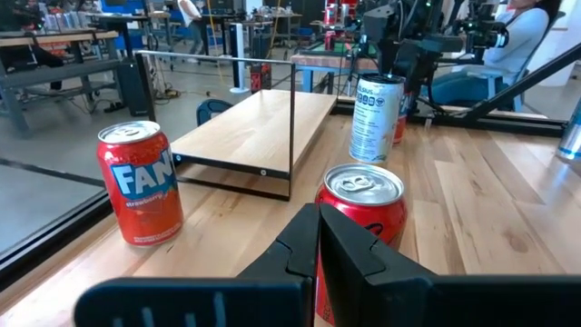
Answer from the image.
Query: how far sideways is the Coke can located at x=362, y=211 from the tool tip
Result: Approximately 3.2 centimeters right.
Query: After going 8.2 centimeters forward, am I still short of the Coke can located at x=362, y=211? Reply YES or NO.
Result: NO
